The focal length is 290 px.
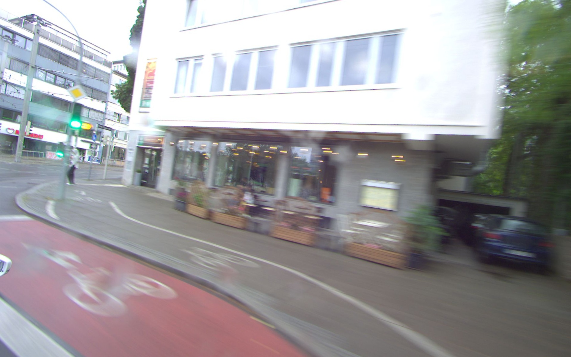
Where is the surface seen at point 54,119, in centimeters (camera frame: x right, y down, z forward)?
(-3309, -920, 4175)

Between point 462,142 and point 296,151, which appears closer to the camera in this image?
point 462,142

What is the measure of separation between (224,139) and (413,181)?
27.7 feet

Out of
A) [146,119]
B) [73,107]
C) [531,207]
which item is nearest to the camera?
[531,207]

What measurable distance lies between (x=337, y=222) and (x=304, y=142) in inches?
129

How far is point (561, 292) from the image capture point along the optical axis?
6634mm

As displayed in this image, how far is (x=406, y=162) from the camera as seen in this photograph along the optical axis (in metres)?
9.82

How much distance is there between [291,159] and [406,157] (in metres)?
4.39

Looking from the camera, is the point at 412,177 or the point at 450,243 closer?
the point at 412,177

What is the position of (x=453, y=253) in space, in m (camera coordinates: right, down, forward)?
(5.91, 2.27, 10.40)

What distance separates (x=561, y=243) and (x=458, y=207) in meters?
11.9

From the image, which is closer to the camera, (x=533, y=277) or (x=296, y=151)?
(x=533, y=277)

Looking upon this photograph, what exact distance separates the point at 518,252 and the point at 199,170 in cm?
1864

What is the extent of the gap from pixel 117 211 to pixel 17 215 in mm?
2450

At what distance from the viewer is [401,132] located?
8748 millimetres

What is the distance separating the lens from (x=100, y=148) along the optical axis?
48.2 metres

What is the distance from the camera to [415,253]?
6.91 meters

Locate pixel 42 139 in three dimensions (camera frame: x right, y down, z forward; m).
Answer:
(-34.02, -6.33, 40.86)

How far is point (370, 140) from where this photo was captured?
10.2 m

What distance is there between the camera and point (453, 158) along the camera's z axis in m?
11.3

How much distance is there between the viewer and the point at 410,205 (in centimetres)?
965

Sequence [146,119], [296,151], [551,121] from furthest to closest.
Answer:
[146,119] → [296,151] → [551,121]

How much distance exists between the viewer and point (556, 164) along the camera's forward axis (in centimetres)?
1116
